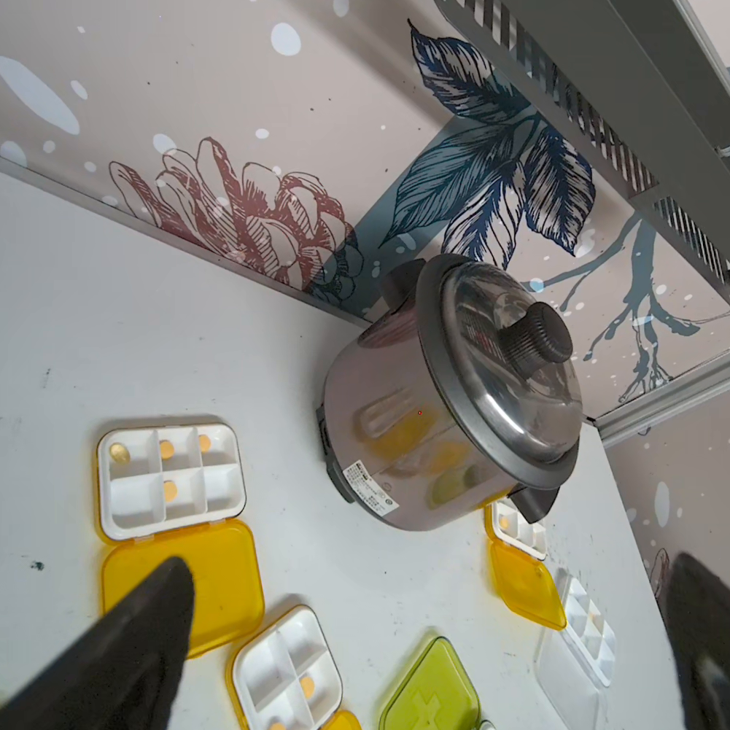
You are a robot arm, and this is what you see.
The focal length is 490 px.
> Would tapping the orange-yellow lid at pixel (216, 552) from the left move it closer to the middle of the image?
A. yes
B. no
A
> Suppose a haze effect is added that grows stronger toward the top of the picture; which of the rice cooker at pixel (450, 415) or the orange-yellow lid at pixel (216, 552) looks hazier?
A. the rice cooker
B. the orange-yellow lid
A
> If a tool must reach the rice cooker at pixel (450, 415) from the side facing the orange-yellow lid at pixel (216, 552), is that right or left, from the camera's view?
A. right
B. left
B
